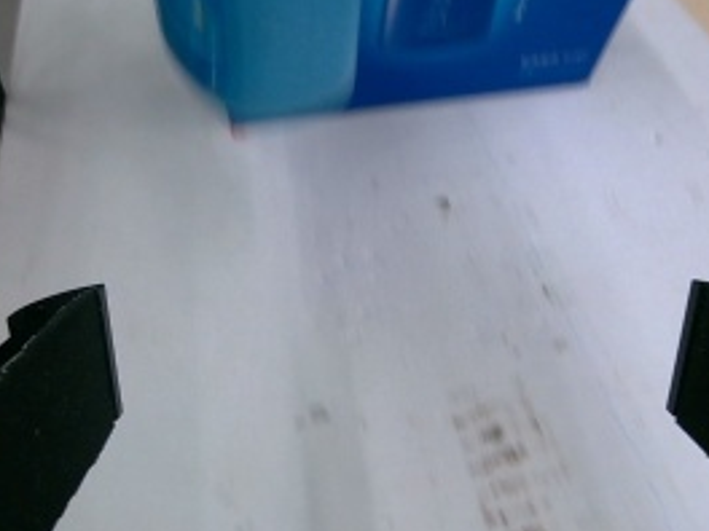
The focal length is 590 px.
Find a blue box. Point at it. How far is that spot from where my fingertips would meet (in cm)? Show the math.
Where the fingertips would meet: pixel (375, 301), depth ≈ 11.2 cm
Blue box: pixel (280, 28), depth ≈ 31.4 cm
Ahead = object depth - fingertip depth = 31.4 - 11.2 = 20.2 cm
Right of the fingertips ≈ -3.5 cm
Down from the fingertips ≈ -13.6 cm
Distance = √(ahead² + right² + down²) = √(20.2² + (-3.5)² + (-13.6)²) = 24.6 cm
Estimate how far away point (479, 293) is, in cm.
30.7
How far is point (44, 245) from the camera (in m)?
0.319
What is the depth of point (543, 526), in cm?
24.5
